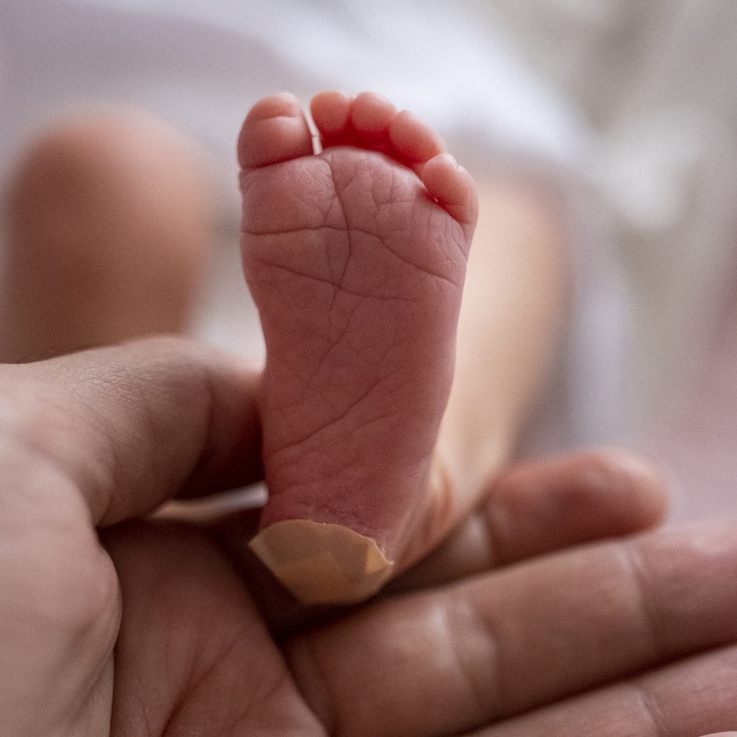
<question>What's the camera's distance to the beige adhesive bandage (centimetres)?</question>
<answer>15.9cm</answer>
